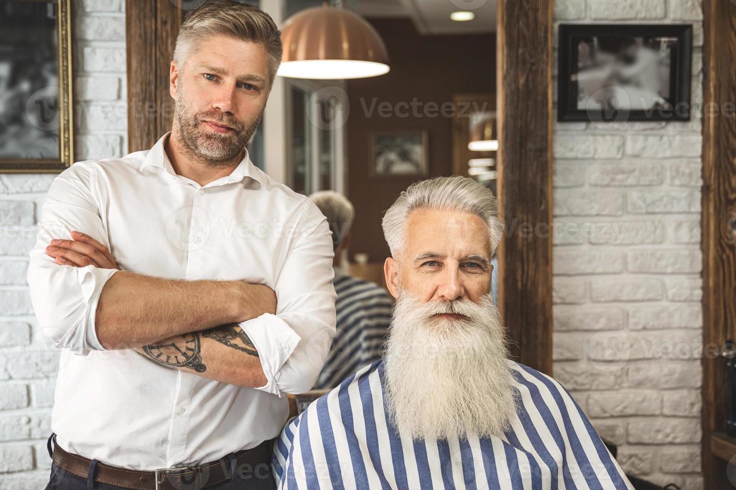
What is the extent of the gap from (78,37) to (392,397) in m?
1.48

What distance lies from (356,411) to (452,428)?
22cm

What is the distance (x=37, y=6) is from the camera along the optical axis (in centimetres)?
205

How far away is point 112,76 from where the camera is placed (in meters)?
2.10

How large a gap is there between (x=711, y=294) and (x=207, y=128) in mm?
1751

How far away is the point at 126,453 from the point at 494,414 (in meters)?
0.83

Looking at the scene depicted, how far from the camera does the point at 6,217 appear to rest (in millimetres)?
2063

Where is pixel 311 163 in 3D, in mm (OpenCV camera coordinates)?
(-510, -745, 6119)

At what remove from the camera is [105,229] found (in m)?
1.55

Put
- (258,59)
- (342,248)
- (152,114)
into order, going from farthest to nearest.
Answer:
(342,248)
(152,114)
(258,59)

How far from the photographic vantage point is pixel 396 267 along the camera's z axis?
5.57 ft

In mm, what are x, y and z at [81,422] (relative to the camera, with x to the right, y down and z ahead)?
(-639, 397, 1500)

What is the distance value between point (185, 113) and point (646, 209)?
159cm

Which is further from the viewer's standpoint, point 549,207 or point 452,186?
point 549,207

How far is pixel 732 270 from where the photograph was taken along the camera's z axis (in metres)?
2.29

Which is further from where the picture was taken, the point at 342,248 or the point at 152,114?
the point at 342,248

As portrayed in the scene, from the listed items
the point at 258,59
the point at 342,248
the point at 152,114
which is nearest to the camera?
the point at 258,59

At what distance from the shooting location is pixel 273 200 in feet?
5.56

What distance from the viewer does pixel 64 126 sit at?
6.77 ft

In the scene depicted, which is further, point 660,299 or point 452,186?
point 660,299

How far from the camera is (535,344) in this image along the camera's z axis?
7.42 feet

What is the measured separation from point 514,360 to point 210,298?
1.20m

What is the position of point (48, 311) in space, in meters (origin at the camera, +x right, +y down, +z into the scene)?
(-0.65, 0.14, 1.36)
